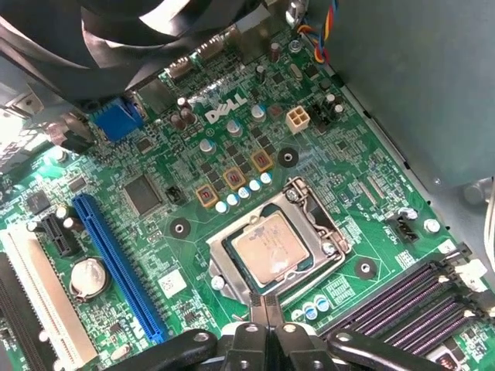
Prompt: If the coin battery @ column 87, row 275 were knocked directly away from the motherboard socket, would it slide toward the left or right edge of the picture?
Response: left

Prompt: Slicing the image top to bottom at a point between the motherboard socket and the coin battery @ column 87, row 275, would the coin battery @ column 87, row 275 be in the left or right half?
Response: left

